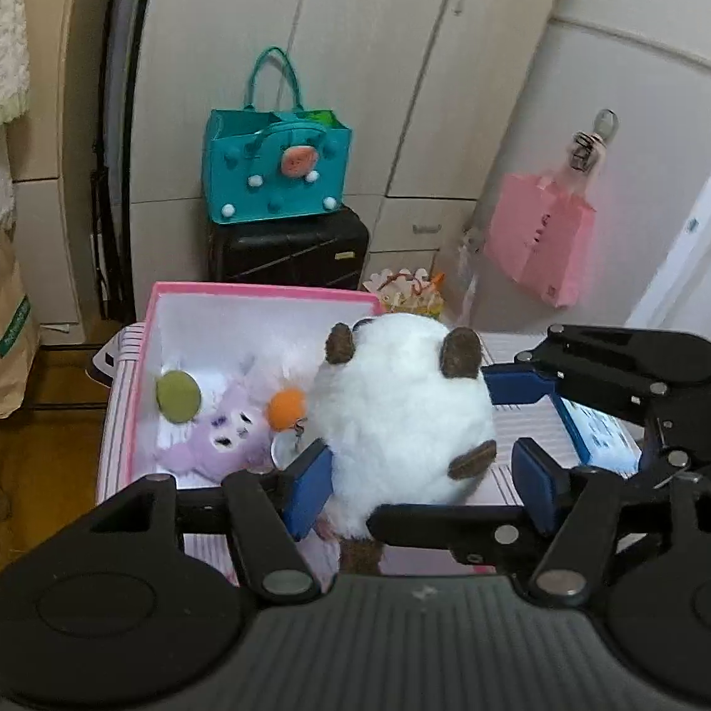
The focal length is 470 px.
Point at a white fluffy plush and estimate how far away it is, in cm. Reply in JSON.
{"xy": [404, 416], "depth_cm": 13.8}
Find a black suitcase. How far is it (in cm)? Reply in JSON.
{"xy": [292, 247], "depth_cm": 93.6}
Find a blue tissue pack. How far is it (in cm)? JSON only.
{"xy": [601, 441], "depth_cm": 50.4}
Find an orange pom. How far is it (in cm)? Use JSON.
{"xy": [287, 408], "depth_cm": 37.4}
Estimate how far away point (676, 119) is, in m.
0.836
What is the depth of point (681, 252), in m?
0.922
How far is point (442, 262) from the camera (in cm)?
149.4
